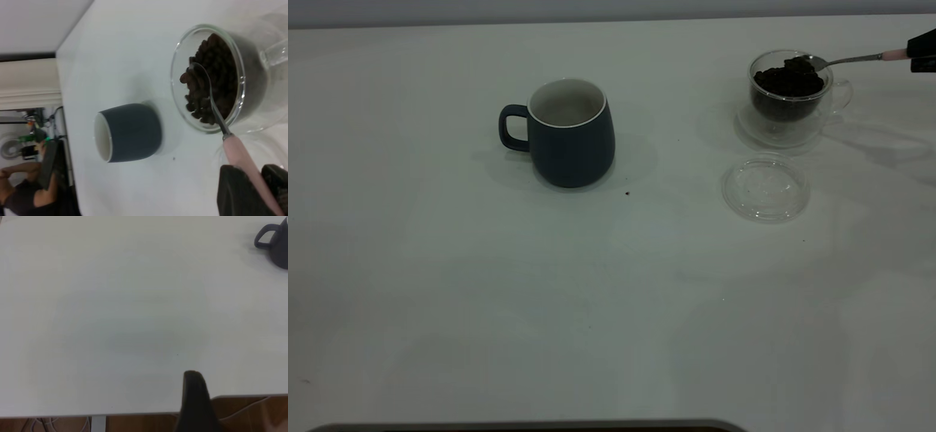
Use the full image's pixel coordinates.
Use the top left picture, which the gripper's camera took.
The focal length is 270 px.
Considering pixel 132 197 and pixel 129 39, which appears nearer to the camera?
pixel 129 39

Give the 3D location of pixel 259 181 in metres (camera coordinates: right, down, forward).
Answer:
(0.050, 0.030, 0.116)

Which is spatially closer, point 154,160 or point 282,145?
point 282,145

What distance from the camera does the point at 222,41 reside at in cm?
22.6

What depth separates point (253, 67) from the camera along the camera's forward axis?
0.224 m

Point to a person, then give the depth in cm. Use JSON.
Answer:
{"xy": [18, 194], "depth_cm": 207.2}

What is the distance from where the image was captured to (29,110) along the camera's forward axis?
92.22 inches

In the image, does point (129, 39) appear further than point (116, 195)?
No

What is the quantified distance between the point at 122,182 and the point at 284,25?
476 millimetres

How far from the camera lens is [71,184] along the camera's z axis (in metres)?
1.496

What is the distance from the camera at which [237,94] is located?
215 millimetres

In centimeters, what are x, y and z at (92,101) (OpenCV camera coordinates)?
(-12.9, -2.4, 72.7)

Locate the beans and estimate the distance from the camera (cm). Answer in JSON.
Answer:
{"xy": [215, 76], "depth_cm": 23.8}

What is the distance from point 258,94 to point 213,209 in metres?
0.189

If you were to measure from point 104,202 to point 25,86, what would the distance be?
0.517 meters

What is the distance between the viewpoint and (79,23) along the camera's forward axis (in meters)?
0.742

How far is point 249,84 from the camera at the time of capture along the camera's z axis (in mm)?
216

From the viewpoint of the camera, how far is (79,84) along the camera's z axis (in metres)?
0.812

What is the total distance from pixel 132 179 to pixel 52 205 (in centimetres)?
164.6
